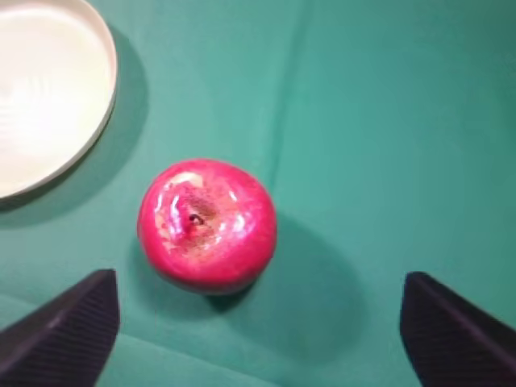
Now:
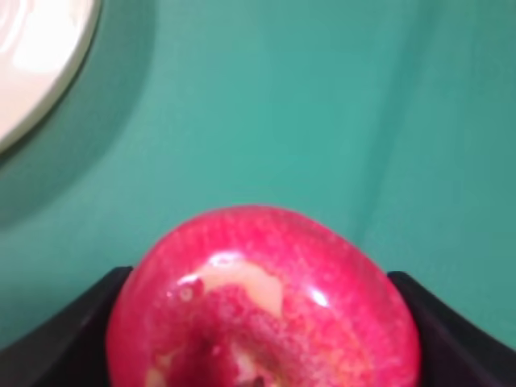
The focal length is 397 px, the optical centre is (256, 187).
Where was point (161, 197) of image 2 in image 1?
hidden
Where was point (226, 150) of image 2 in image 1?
[194, 149]
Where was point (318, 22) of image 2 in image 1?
[236, 74]
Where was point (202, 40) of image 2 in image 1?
[173, 94]
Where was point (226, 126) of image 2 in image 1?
[192, 136]
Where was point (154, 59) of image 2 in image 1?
[148, 107]
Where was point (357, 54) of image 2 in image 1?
[259, 88]
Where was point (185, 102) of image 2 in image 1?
[168, 128]
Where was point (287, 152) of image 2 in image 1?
[228, 145]
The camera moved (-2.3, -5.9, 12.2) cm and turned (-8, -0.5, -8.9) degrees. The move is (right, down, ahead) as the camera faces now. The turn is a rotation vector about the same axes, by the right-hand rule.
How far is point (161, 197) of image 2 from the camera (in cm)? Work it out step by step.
In image 1: hidden, so can't triangulate
Depth: about 16.1 cm
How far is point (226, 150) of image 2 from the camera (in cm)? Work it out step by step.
In image 1: (194, 149)
Lens distortion: small
Corrected for the turn = (194, 149) rotated by (8, 0.5, 8.9) degrees = (207, 83)
Shift in y = 83 - 150 = -67 px
Pixels from centre = 83 - 187 = -104 px
Depth = (focal length * move down - pixels from centre * move ahead) / shift = (397 * (-5.9) - (-104) * 12.2) / (-67) = (-2342.3 - (-1268.8)) / (-67) = -1073.5 / (-67) = 16.0 cm
